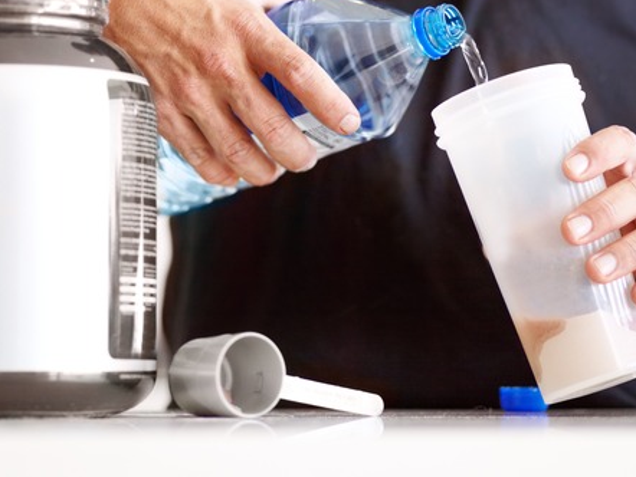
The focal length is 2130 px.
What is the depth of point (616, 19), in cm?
173.0
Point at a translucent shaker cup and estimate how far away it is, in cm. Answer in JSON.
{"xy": [530, 237], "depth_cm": 127.1}
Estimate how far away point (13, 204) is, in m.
1.050
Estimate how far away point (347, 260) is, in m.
1.706
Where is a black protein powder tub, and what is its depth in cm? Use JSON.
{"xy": [3, 196], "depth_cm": 105.1}
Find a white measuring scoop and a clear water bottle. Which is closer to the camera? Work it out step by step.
White measuring scoop: pixel (251, 380), depth ~ 123.2 cm
Clear water bottle: pixel (351, 62), depth ~ 140.9 cm
Comparison: 123.2 < 140.9
Closer: white measuring scoop
